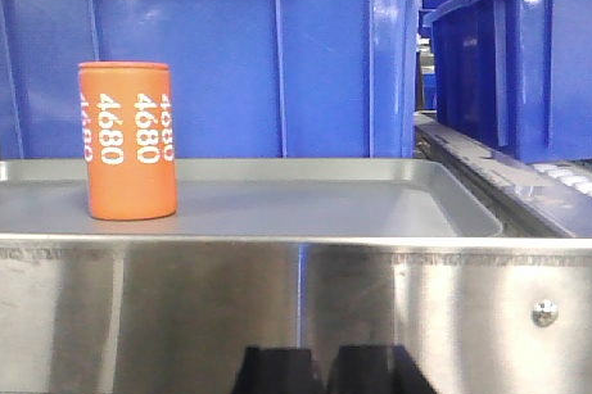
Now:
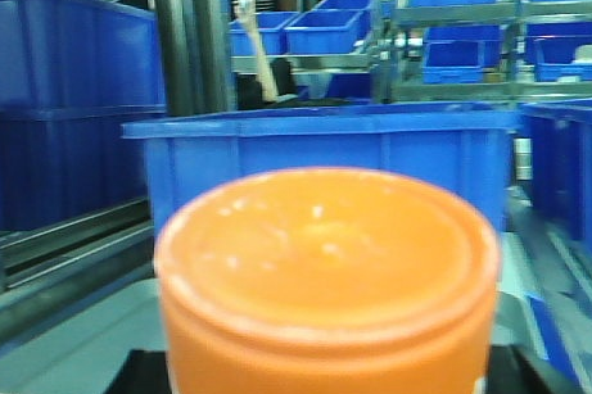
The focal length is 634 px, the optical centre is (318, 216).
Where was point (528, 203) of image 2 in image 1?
[434, 117]
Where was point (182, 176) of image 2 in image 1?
[23, 29]
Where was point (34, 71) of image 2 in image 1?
out of view
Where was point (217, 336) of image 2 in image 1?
moved
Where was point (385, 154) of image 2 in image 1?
out of view
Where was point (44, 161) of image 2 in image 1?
out of view
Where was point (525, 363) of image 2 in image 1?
on the gripper
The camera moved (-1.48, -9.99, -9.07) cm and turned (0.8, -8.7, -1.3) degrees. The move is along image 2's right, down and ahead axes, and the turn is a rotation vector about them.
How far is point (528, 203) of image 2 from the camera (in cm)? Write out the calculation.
In image 1: (434, 117)
Lens distortion: small
With the camera's turn undone = (434, 117) rotated by (-0.8, 8.7, 1.3) degrees = (539, 126)
Parallax in y = 126 − 203 = -77 px
Pixels from centre = 126 − 216 = -90 px
Depth = (focal length × move down − pixels from centre × move ahead) / parallax = (634 × (-9.99) − (-90) × (-9.07)) / (-77) = (-6333.66 − 816.3) / (-77) = -7149.96 / (-77) = 92.9 cm
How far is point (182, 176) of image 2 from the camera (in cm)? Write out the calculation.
In image 1: (23, 29)
Lens distortion: small
With the camera's turn undone = (23, 29) rotated by (-0.8, 8.7, 1.3) degrees = (138, 43)
Parallax in y = 43 − 176 = -133 px
Pixels from centre = 43 − 216 = -173 px
Depth = (focal length × move down − pixels from centre × move ahead) / parallax = (634 × (-9.99) − (-173) × (-9.07)) / (-133) = (-6333.66 − 1569.11) / (-133) = -7902.77 / (-133) = 59.4 cm
